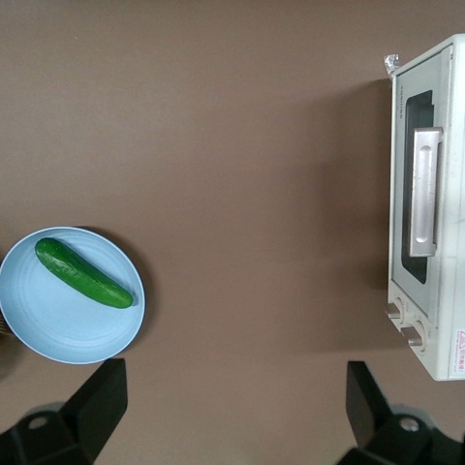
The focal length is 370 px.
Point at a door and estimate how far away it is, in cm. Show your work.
Location: (417, 282)
Endpoints: (410, 298), (423, 61)
Size in the image = sqrt((423 - 410)**2 + (298 - 61)**2) = 237 px
Actual size ~ 28.9 cm
Depth = focal length * actual size / size in the image = 370 * 28.9 / 237 = 45.1 cm
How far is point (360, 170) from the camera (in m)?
0.563
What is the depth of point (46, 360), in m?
0.620
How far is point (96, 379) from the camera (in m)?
0.120
